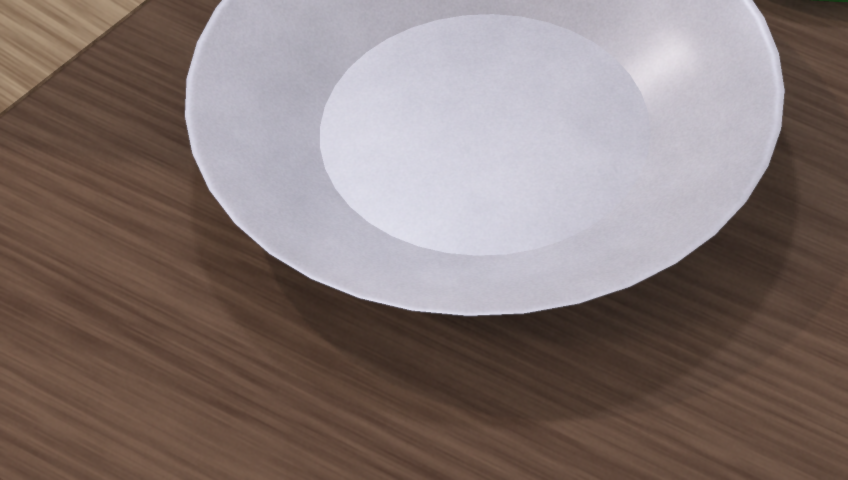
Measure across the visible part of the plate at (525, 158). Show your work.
Physical size ≈ 15.2 cm
Edges: (195, 158), (770, 158)
Size in pixels = 770 - 195 = 575 px
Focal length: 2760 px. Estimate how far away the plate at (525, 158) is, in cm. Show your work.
Depth = focal length × physical size / size in pixels = 2760 × 15.2 / 575 = 73.0 cm
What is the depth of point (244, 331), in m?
0.723
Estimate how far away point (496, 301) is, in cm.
70.0
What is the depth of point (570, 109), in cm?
76.6
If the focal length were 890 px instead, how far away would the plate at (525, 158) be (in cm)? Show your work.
Depth = focal length × physical size / size in pixels = 890 × 15.2 / 575 = 23.5 cm
